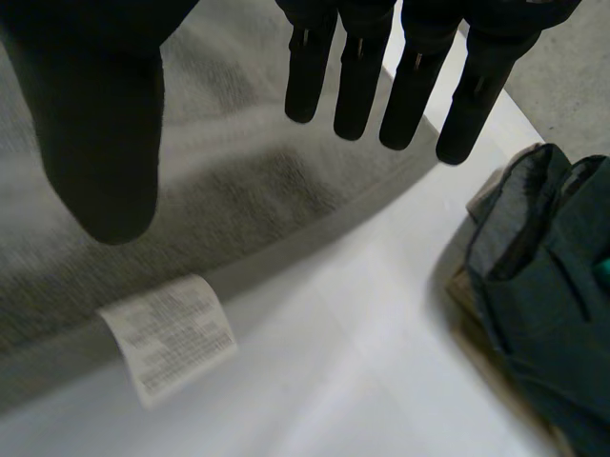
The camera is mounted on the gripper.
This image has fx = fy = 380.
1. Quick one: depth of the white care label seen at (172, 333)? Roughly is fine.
18 centimetres.
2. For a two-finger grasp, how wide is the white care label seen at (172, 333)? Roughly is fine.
5 centimetres.
